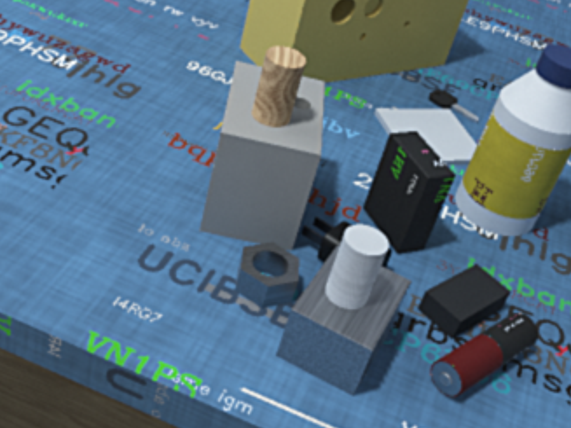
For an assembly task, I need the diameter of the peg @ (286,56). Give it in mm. 22 mm
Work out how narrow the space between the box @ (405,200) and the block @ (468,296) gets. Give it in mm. 33 mm
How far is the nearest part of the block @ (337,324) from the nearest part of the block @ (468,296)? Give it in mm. 23 mm
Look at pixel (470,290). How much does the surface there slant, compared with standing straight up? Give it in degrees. 90°
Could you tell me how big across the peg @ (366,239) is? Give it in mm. 22 mm
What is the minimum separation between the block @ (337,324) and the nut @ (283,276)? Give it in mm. 10 mm
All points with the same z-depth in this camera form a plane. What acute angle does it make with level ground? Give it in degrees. 52°
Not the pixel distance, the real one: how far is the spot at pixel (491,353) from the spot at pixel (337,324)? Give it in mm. 91 mm
